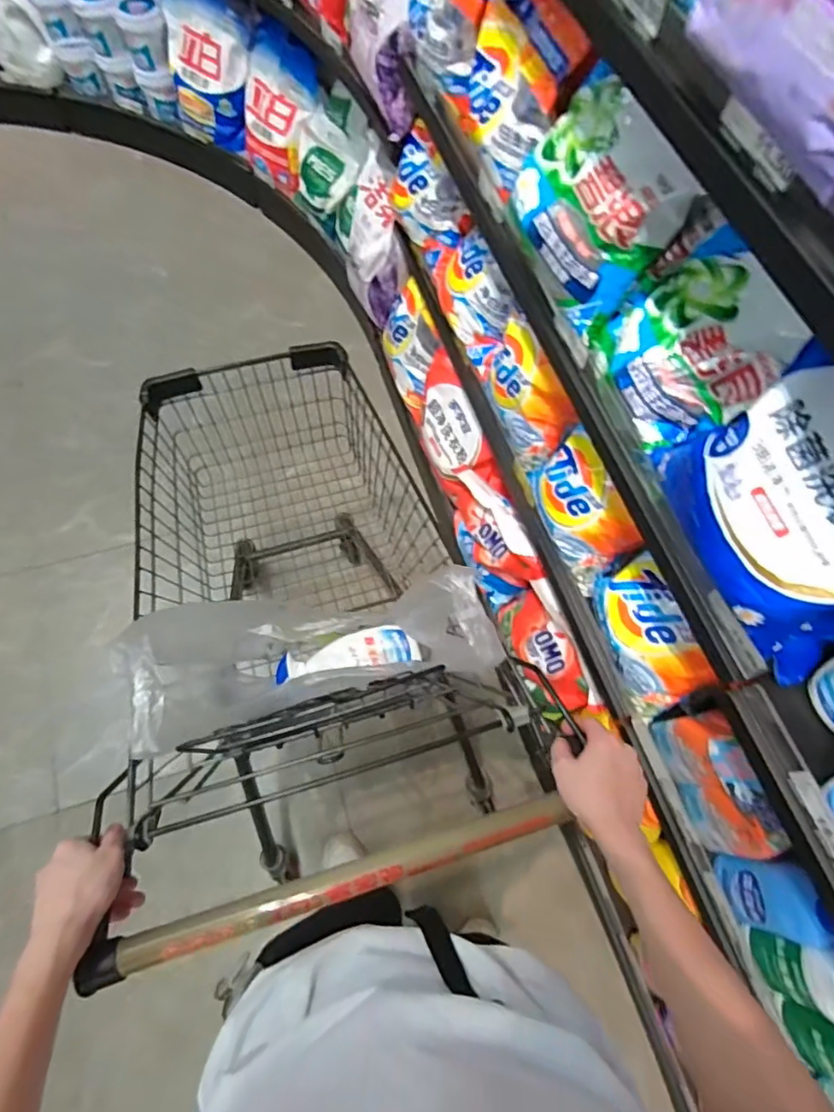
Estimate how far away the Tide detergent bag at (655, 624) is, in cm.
86.4
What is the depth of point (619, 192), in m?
0.649
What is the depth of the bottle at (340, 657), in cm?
100.3
